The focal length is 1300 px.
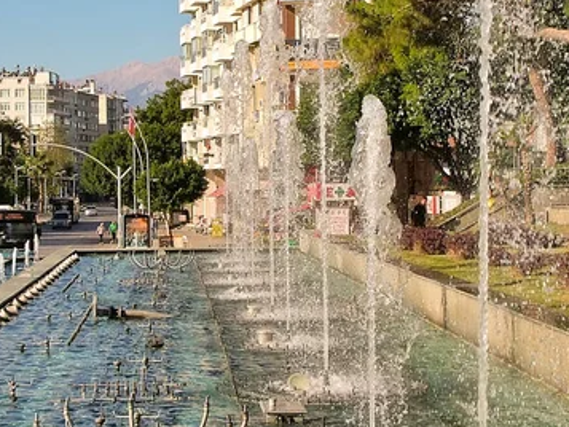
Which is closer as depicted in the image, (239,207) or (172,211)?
(239,207)

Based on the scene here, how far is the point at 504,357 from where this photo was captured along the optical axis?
18416 millimetres

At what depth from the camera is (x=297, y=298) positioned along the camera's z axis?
29053mm

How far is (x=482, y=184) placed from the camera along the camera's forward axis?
9579mm

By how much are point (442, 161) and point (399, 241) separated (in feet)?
57.0

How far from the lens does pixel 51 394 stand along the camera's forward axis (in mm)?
15925

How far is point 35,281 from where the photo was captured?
1301 inches

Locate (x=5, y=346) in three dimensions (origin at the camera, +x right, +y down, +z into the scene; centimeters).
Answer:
(-451, 215, 2081)

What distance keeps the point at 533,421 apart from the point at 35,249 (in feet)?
122

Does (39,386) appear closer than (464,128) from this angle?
Yes

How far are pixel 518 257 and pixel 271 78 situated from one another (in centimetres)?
1752

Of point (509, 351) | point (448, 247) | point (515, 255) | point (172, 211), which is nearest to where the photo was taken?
point (509, 351)

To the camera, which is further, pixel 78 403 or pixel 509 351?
pixel 509 351

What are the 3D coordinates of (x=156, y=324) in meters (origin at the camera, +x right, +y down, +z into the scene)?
(-2.35, 2.04, 23.79)

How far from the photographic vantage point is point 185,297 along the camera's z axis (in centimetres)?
2973

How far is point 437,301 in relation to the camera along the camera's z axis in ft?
75.7

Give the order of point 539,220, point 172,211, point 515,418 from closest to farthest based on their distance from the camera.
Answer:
1. point 515,418
2. point 539,220
3. point 172,211

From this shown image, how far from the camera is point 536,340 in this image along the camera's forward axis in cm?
1678

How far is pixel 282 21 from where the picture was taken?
64.6 metres

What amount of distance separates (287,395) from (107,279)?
21.2 m

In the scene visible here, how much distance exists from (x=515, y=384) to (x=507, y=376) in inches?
25.9

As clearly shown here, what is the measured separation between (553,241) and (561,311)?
1429 centimetres

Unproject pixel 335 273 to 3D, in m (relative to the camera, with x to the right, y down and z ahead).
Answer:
(1.48, 1.73, 37.71)
